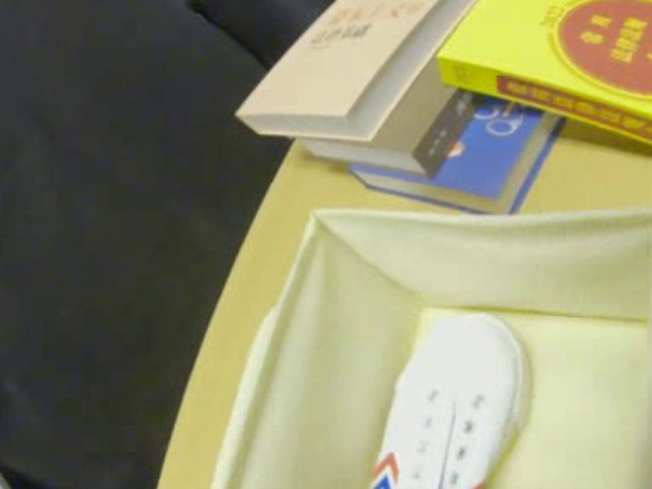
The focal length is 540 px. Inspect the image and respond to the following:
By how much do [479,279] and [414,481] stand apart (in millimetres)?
157

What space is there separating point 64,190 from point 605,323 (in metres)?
0.752

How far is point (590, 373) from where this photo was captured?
0.313 meters

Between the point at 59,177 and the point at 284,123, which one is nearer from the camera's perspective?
the point at 284,123

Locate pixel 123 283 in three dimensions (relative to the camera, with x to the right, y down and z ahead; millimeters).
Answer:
(-330, 55, 832)

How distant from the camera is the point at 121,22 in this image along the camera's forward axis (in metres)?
0.749

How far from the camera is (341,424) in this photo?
0.325 meters

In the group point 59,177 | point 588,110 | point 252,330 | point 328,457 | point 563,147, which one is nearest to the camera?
point 328,457

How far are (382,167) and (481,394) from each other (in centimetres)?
24.1

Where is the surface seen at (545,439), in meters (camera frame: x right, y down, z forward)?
(0.138, 0.142, 0.305)

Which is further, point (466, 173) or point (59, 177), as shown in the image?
point (59, 177)

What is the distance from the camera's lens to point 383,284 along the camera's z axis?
359mm

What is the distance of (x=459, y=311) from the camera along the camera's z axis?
0.380 meters

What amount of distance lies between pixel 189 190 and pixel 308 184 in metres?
0.314

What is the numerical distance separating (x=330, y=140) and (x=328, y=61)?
0.097 meters

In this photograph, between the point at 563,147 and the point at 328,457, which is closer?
the point at 328,457

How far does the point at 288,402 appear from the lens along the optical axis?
29.3 cm

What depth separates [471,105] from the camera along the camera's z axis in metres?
0.446

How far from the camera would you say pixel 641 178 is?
38.0cm

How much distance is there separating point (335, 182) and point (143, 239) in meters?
0.393

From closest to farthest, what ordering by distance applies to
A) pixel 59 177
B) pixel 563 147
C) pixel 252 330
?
pixel 563 147
pixel 252 330
pixel 59 177

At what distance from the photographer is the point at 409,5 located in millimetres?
475

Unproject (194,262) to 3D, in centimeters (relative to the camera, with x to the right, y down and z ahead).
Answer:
(-22.3, 2.8, 89.6)
